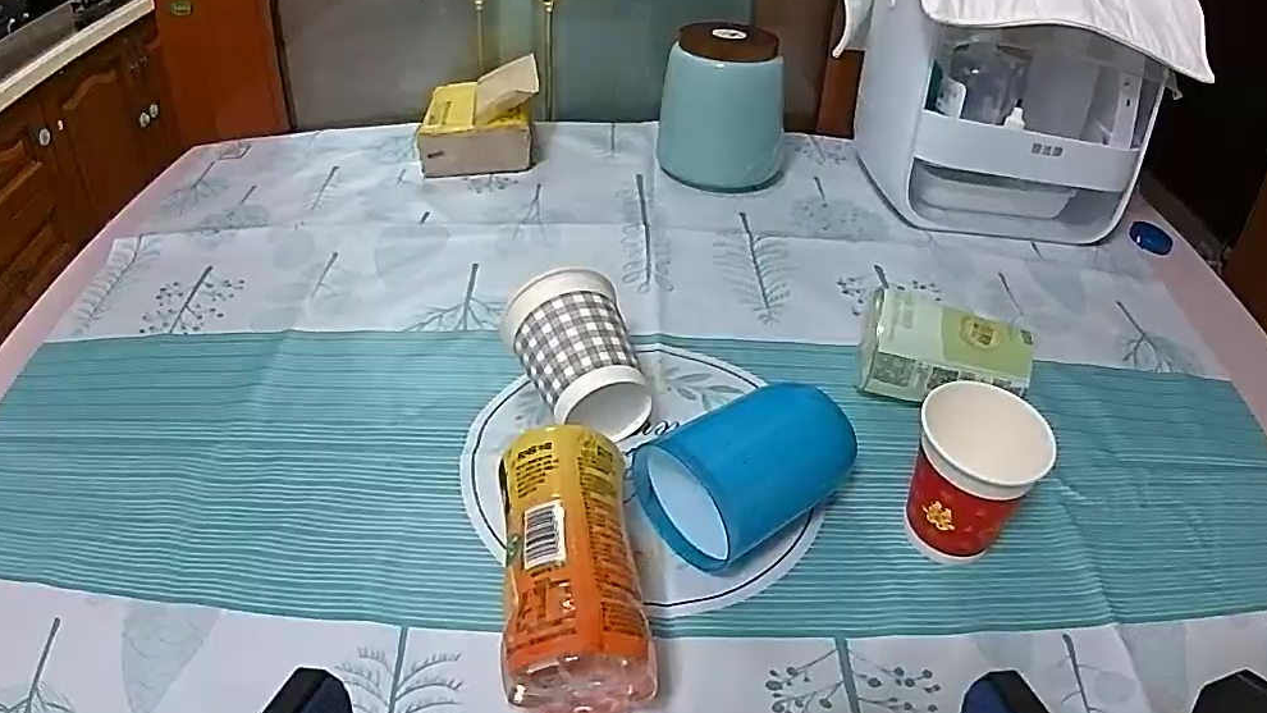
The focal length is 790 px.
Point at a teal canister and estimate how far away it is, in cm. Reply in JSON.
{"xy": [719, 109], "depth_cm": 60.9}
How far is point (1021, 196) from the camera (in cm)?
62.3
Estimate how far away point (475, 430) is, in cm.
44.8
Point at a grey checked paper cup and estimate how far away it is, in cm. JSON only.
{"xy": [579, 352], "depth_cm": 41.2}
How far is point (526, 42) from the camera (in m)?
0.744
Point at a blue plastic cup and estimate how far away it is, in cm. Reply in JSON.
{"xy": [749, 474], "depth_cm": 36.1}
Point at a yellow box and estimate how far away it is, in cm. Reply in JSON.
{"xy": [480, 122], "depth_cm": 64.8}
